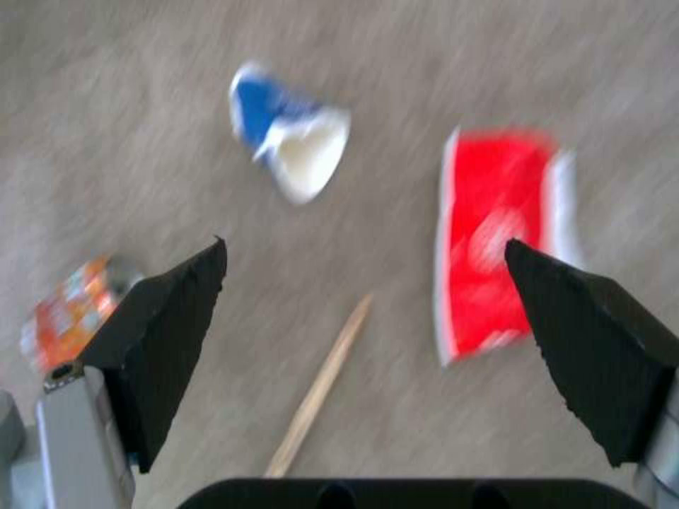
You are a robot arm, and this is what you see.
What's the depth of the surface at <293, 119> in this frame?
Roughly 0.355 m.
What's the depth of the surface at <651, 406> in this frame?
Roughly 0.070 m.
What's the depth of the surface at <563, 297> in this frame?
Roughly 0.095 m.
